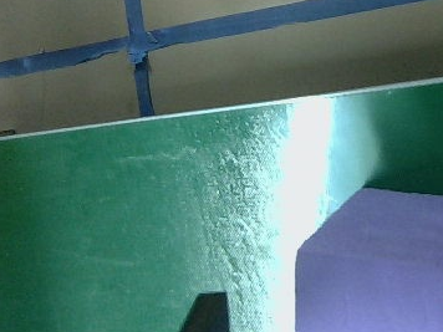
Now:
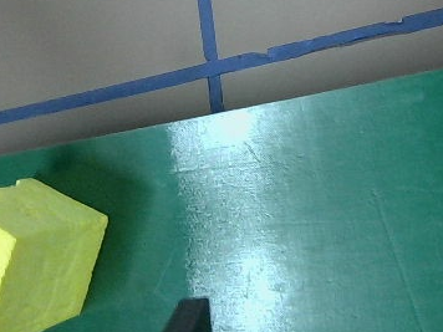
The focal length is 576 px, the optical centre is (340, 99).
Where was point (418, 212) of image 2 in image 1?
out of view
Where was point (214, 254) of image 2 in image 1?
out of view
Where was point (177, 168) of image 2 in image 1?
out of view
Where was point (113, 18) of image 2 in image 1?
out of view
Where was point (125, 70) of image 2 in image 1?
out of view
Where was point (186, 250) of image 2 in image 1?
out of view
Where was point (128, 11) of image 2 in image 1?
out of view
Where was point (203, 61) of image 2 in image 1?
out of view
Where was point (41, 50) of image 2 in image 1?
out of view
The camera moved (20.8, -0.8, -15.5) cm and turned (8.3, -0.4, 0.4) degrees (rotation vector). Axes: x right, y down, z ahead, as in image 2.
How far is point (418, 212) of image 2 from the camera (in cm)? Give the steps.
Same point in image 1: out of view, so can't triangulate
Depth ≈ 26.5 cm
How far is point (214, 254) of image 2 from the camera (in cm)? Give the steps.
Same point in image 1: out of view, so can't triangulate
Depth ≈ 29.9 cm
